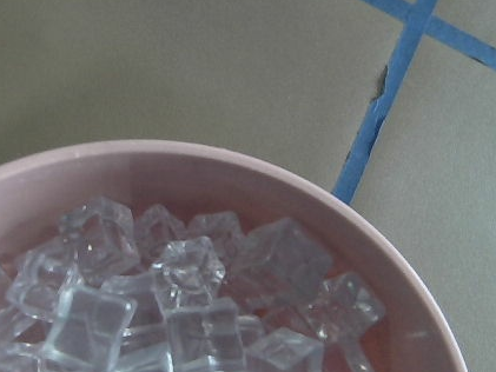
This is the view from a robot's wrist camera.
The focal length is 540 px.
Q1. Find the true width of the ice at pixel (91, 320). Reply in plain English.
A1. Best guess: 2.3 centimetres.

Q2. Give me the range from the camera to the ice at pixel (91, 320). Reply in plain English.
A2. It's about 17.7 centimetres away.

